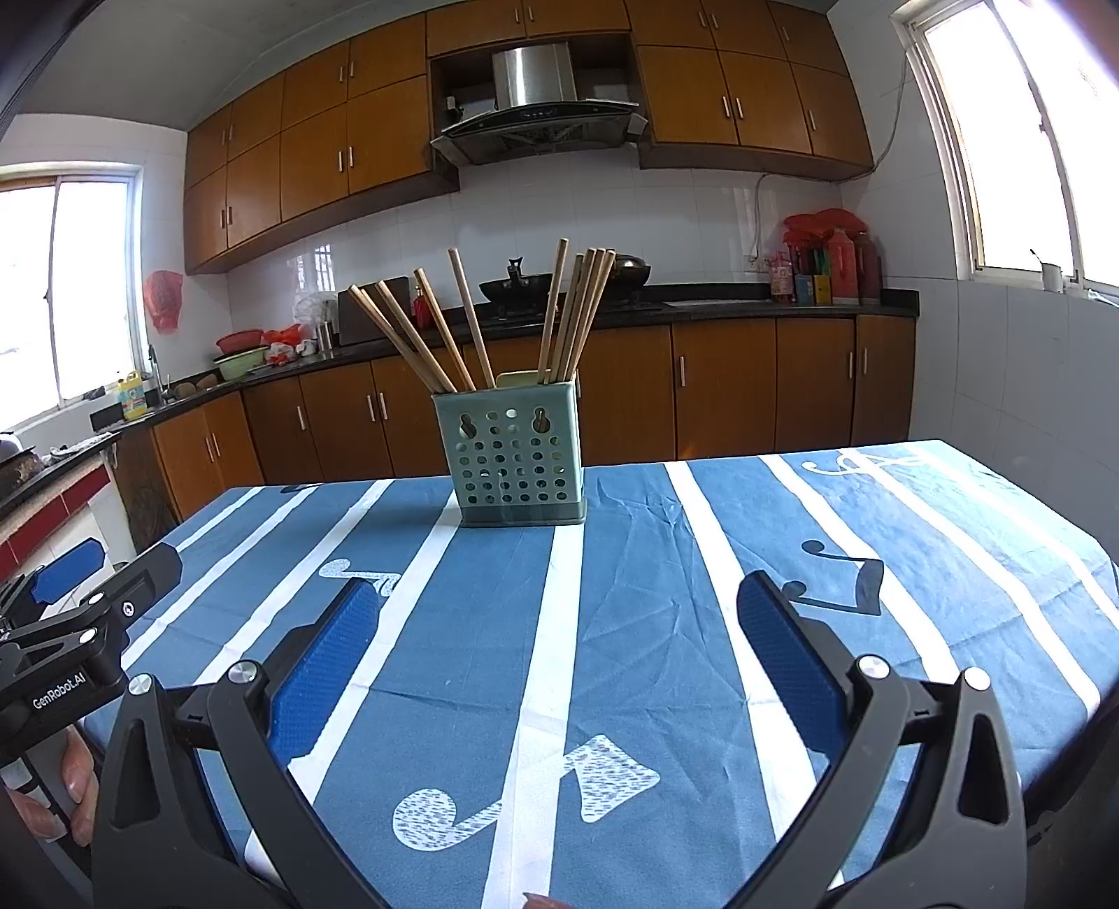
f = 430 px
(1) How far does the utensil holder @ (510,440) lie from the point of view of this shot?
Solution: approx. 39.9 centimetres
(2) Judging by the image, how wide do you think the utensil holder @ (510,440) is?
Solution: approx. 12.9 centimetres
